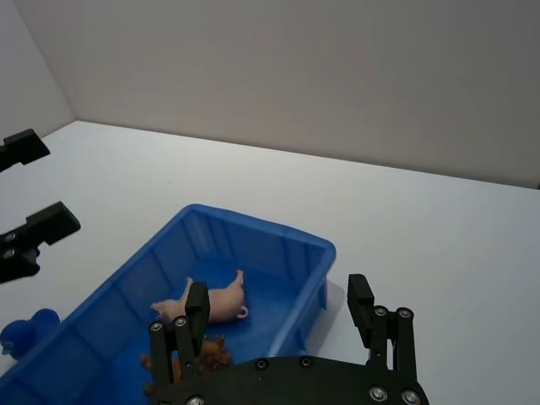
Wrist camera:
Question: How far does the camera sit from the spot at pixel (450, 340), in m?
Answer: 0.285

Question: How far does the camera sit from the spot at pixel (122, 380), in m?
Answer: 0.298

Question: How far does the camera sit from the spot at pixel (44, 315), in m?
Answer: 0.343

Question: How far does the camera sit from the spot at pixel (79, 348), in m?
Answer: 0.283

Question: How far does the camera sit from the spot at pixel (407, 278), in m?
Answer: 0.340

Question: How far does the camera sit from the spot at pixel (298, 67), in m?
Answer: 0.476

